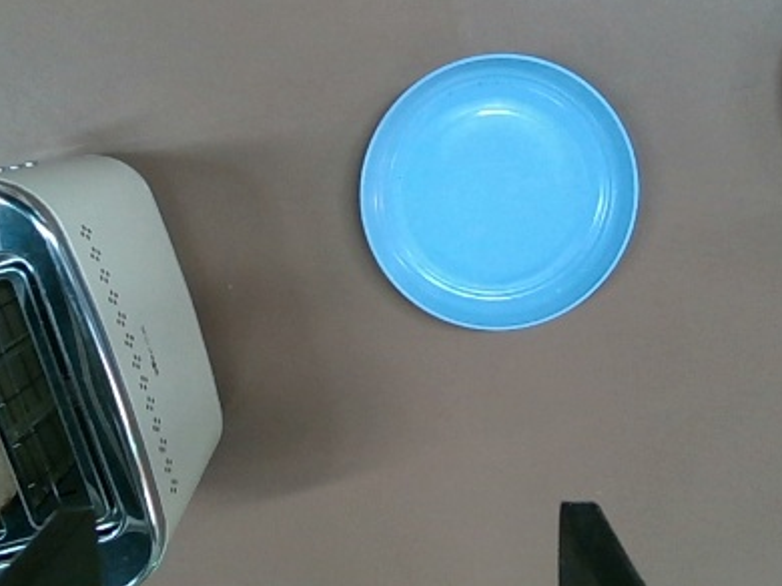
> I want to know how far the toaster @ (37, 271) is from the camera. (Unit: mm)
403 mm.
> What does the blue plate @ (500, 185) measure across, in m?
0.198 m.
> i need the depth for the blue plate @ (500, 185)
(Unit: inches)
22.3 in.
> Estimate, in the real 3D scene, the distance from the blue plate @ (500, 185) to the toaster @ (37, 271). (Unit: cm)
31.6 cm.
